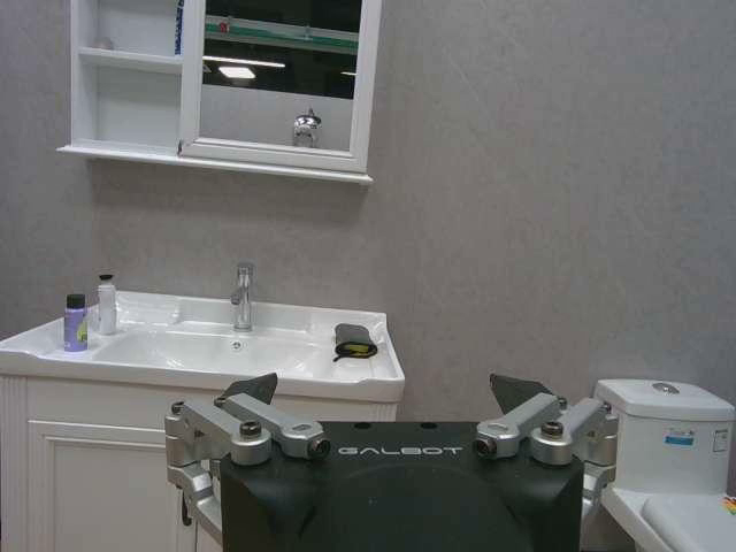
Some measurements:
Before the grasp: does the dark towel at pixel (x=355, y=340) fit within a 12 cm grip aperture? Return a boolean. true
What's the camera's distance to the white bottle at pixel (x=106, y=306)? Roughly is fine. 105 cm
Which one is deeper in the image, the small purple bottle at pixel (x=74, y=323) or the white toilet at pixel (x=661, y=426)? the white toilet
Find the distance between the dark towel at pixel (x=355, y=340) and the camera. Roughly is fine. 110 cm
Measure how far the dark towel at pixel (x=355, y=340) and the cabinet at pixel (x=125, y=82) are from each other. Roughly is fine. 89 cm
